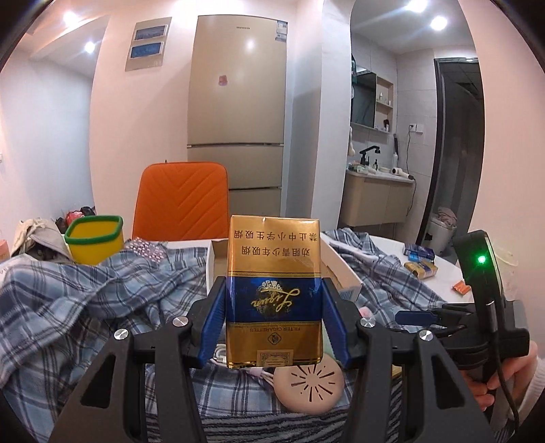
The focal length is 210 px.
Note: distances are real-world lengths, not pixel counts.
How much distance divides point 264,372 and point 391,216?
1.821 meters

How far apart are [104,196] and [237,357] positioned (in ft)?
5.999

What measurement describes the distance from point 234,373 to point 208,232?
0.512 metres

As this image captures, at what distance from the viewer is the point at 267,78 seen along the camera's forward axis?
913 mm

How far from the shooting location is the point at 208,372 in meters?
0.187

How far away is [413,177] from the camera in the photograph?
66.60 inches

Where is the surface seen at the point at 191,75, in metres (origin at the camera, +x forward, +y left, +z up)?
(0.797, 0.406, 0.767)

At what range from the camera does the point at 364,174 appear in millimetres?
1353

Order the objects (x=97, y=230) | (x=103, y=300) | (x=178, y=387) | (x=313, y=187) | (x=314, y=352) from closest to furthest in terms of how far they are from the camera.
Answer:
(x=178, y=387) → (x=314, y=352) → (x=103, y=300) → (x=97, y=230) → (x=313, y=187)

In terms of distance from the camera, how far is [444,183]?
82.27 inches

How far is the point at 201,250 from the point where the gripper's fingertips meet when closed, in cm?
35.5

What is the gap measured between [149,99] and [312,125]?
1210 millimetres

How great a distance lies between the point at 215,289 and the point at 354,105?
198.6 cm

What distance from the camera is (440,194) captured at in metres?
2.047

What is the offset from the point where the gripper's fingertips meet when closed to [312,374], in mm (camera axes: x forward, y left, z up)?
(49, -44, -121)

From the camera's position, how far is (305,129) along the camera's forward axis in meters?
1.347

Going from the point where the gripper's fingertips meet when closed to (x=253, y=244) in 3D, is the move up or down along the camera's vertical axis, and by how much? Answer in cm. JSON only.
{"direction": "up", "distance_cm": 2.6}

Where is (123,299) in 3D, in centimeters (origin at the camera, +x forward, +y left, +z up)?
(23.2, 21.1, -10.2)

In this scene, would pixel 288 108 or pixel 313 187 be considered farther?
pixel 288 108

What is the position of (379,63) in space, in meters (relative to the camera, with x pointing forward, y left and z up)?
(1.450, -1.119, 1.701)

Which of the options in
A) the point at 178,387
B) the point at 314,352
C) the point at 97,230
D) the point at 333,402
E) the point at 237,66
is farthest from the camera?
the point at 237,66

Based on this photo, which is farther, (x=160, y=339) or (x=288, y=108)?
(x=288, y=108)

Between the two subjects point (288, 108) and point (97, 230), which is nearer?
point (97, 230)

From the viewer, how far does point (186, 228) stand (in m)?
0.668

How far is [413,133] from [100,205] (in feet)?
9.720

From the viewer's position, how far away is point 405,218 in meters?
1.733

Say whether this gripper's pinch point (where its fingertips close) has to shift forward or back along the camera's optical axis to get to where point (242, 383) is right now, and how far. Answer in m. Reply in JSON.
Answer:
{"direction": "forward", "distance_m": 0.055}
